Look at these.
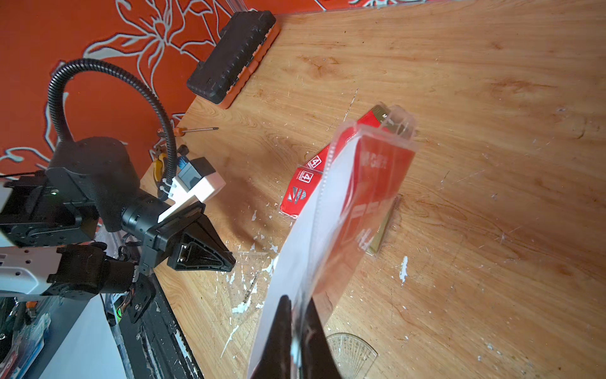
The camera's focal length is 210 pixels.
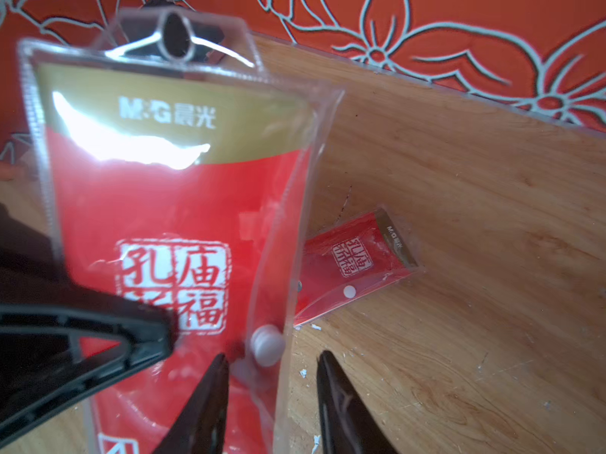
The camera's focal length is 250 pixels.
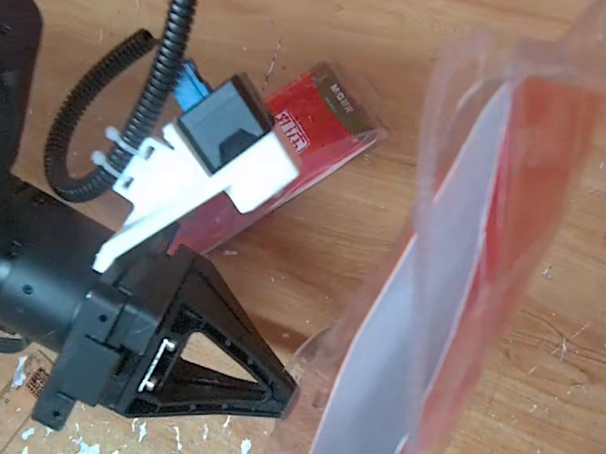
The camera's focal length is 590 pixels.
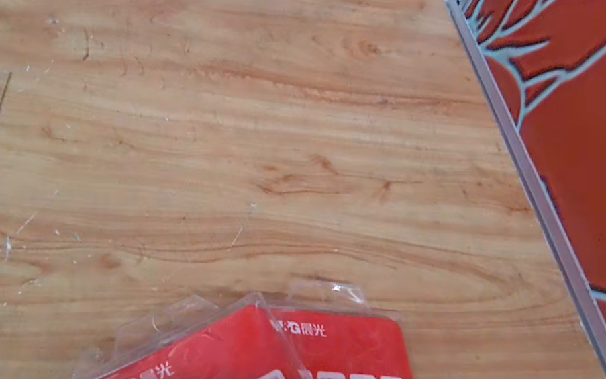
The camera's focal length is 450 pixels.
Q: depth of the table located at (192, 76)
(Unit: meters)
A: 0.295 metres
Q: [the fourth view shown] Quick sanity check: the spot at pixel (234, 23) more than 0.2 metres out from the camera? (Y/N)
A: Y
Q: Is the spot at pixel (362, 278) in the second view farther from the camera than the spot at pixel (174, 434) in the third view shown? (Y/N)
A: N
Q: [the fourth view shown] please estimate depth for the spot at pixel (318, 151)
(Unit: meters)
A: 0.292 metres
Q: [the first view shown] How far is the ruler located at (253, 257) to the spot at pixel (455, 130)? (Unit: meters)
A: 0.352 metres
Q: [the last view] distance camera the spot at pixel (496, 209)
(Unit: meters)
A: 0.313 metres
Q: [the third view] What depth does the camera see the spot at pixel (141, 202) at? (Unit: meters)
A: 0.232 metres
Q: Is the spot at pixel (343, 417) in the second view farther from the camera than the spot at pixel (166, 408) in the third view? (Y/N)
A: N
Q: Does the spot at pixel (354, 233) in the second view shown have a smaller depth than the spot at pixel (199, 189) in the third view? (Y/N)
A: N
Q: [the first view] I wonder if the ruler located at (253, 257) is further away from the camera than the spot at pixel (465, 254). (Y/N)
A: Y
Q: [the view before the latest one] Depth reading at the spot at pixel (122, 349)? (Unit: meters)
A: 0.233 metres
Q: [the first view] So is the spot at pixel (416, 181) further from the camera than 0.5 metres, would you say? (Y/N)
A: N
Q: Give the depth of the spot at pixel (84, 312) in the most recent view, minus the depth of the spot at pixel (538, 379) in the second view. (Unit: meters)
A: -0.071 metres
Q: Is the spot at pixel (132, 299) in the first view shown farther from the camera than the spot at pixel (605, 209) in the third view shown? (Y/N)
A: Y
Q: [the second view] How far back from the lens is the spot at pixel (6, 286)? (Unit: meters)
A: 0.065 metres
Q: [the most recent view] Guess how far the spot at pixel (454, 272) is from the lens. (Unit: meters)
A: 0.271 metres
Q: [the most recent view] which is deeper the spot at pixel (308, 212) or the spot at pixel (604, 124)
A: The spot at pixel (604, 124)
